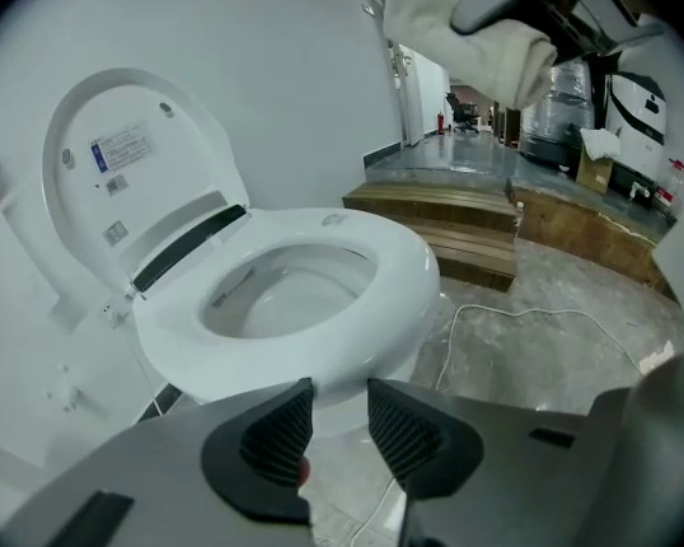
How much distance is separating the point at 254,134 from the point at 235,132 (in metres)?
0.09

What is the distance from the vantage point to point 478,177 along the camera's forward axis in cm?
100.7

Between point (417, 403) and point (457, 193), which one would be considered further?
point (457, 193)

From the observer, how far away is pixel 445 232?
902 millimetres

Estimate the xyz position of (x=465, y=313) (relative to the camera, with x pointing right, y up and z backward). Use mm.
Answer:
(467, -143, -642)

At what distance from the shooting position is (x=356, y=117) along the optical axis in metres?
1.19

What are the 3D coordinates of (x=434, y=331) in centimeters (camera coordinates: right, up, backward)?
(32.7, -20.0, -62.2)

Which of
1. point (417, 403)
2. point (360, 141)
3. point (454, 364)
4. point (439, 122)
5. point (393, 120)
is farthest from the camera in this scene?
point (439, 122)

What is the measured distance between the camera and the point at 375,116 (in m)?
1.38

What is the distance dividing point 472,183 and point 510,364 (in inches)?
42.63

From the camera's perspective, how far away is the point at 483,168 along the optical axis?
1.06 metres

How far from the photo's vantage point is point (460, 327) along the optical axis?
1.989ft

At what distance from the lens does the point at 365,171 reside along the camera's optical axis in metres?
1.41

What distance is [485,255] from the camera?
2.369 ft

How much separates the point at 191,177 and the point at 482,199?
1.28 m

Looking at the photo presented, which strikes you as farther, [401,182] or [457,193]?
[401,182]

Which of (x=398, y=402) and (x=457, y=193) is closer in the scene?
(x=398, y=402)

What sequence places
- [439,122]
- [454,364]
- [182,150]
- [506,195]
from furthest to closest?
1. [439,122]
2. [506,195]
3. [454,364]
4. [182,150]

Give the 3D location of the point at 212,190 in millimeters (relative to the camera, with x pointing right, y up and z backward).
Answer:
(-332, 224, -427)

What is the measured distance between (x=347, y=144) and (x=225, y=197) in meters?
1.04

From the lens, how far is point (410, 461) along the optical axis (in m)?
0.06

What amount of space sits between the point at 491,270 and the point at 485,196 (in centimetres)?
55.7

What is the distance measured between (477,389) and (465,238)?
67.1 centimetres
